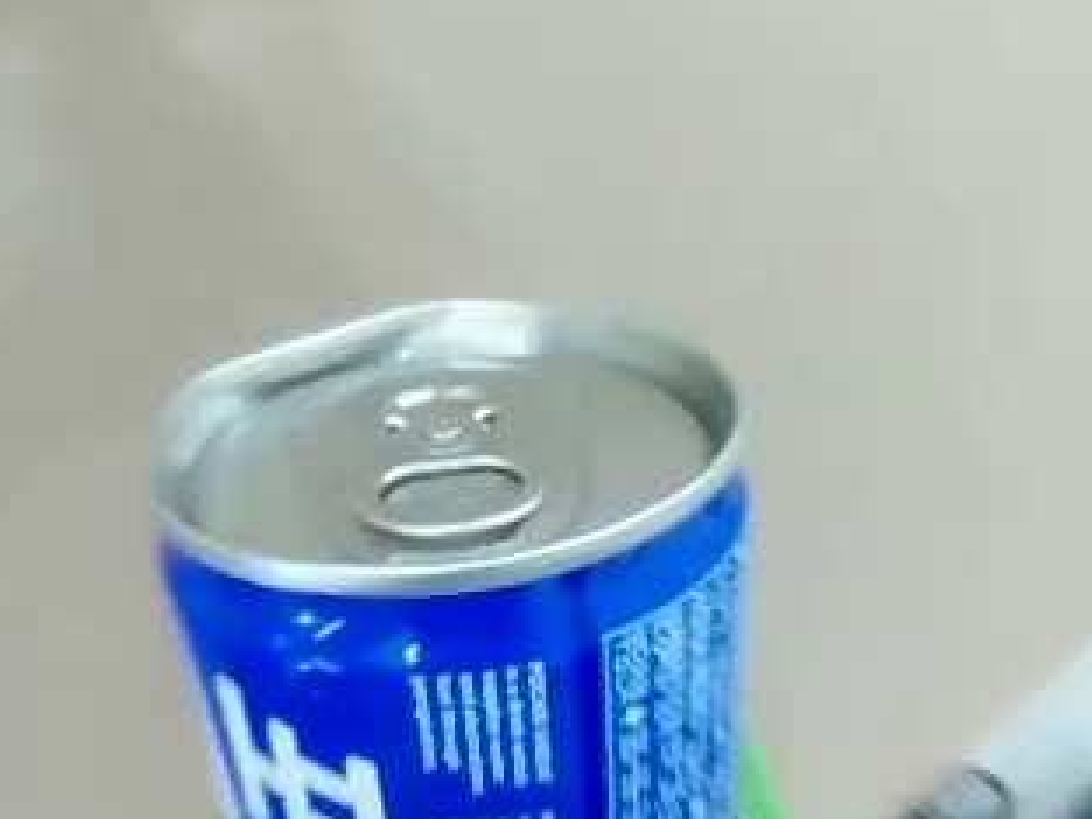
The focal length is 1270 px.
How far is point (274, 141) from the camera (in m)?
0.264
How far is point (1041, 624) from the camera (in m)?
0.354
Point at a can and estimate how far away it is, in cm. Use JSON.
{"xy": [456, 519], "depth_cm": 9.1}
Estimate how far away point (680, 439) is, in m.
0.096
